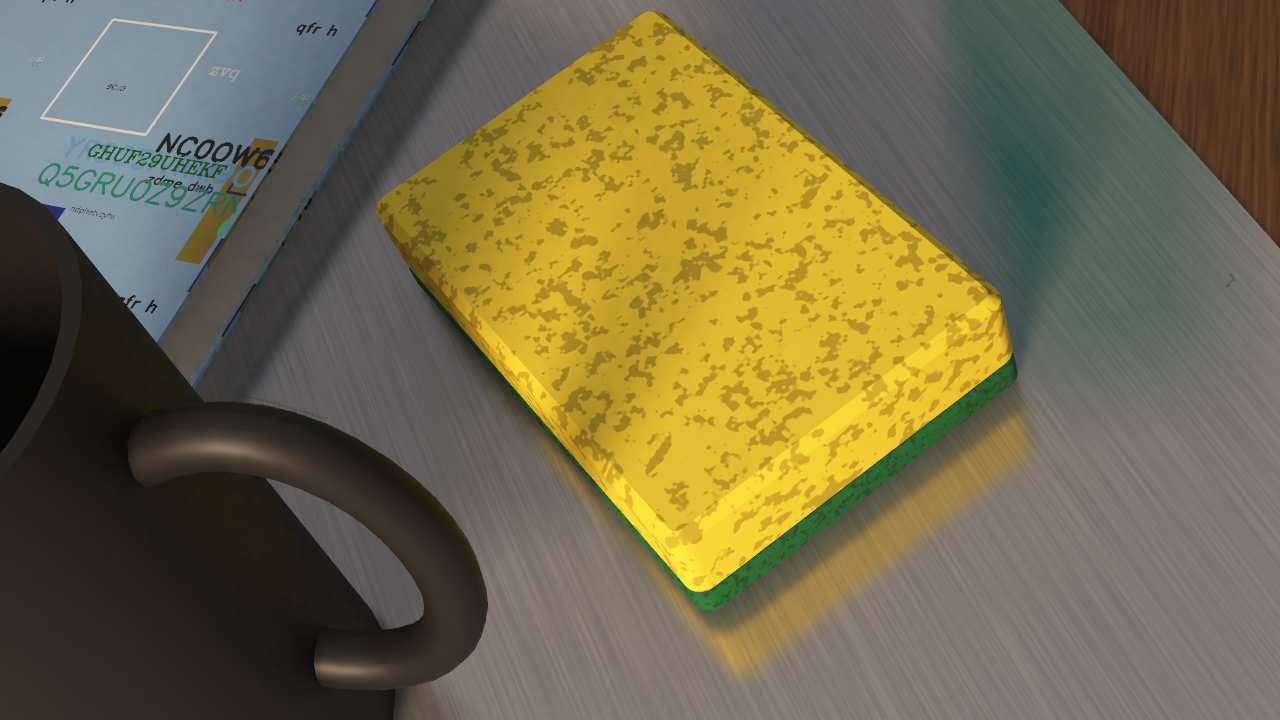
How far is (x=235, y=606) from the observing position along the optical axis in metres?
0.294

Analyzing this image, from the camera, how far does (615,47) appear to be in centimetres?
39.3

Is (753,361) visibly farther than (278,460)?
Yes

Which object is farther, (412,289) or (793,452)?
(412,289)

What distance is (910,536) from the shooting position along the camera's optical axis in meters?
0.335

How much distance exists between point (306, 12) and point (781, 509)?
18.5 cm

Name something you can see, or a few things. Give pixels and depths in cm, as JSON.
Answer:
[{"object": "sponge", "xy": [699, 303], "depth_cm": 34.7}]

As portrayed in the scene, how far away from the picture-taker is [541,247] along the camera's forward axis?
36.6 centimetres

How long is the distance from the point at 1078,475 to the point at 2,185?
183 mm

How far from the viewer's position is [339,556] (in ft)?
1.208

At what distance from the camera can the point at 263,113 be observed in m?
0.425

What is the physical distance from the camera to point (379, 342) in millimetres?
398

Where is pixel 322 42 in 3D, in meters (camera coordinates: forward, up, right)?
(0.434, 0.072, -0.072)

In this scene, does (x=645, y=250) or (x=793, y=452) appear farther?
(x=645, y=250)

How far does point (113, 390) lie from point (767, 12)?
204 millimetres

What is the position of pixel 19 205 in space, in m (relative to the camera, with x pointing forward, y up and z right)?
(0.278, 0.022, -0.090)

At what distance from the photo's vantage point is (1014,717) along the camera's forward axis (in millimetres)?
310

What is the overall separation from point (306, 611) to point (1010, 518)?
0.121 m
